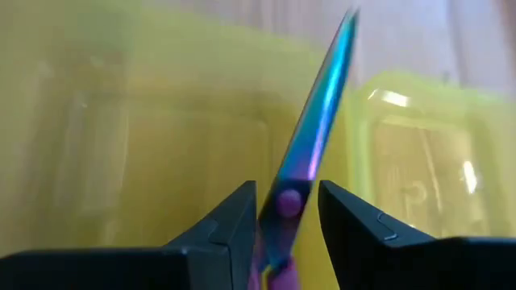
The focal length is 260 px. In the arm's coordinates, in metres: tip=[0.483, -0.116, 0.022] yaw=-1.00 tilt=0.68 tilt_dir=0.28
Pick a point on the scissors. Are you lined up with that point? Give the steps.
Scissors: at (310, 153)
Spot straight below the gripper: (288, 190)
Offset right in the image ≈ 0.006 m
Offset up in the image ≈ 0.013 m
Image right, in the arm's axes = (cos(yaw), sin(yaw)) = (cos(-1.00), sin(-1.00)) = (0.540, -0.841)
Image up, in the arm's axes = (-sin(yaw), cos(yaw)) = (0.841, 0.540)
Move = offset right × image right + offset up × image up = 0.006 × (0.540, -0.841) + 0.013 × (0.841, 0.540) = (0.014, 0.002) m
Goal = tip + move = (0.483, -0.116) + (0.014, 0.002) = (0.497, -0.114) m
Distance to move = √(0.014² + 0.002²) = 0.014 m
Lined up (within 0.02 m)? 0.014 < 0.02, so yes
